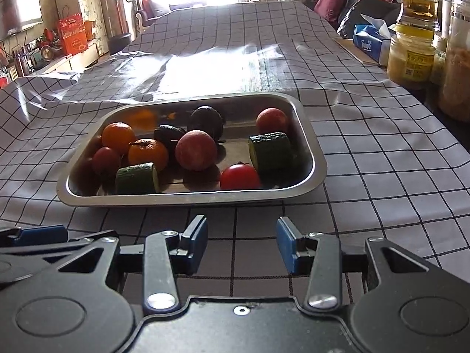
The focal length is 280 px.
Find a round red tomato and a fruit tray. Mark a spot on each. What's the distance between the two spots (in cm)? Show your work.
Round red tomato: pixel (241, 176), depth ≈ 22.6 cm
Fruit tray: pixel (79, 186), depth ≈ 23.8 cm
Offset across the image ≈ 16.2 cm
Depth offset = 23.8 - 22.6 = 1.2 cm
Straight-line distance = √(offset across the image² + depth offset²) = √(16.2² + 1.2²) = 16.2 cm
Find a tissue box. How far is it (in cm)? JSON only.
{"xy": [366, 37], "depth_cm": 53.5}
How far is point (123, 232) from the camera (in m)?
0.216
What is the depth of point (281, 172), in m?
0.261
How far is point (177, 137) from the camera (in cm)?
28.5
